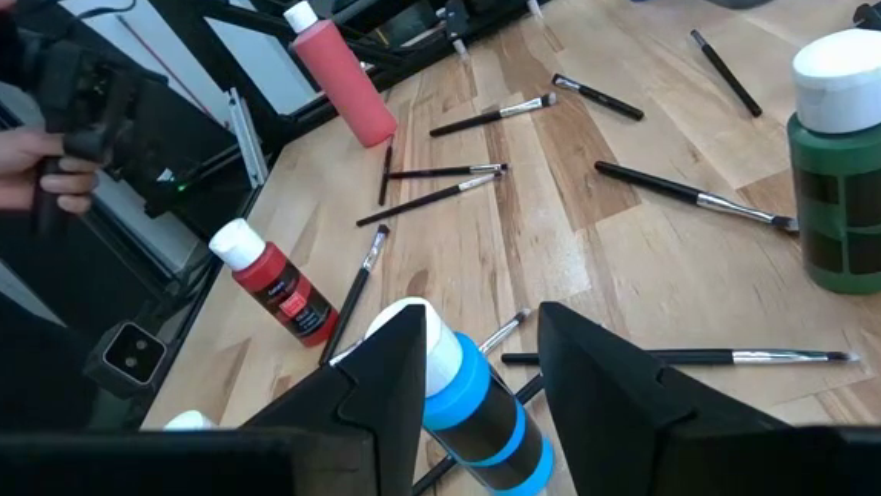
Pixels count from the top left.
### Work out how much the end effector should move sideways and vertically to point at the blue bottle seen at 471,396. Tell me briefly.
Approximately 0.1 centimeters left and 5.5 centimeters down.

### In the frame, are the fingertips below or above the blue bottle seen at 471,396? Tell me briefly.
The fingertips appear above the blue bottle seen at 471,396 in the frame.

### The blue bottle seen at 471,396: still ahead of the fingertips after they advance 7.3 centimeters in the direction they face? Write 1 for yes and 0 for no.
0

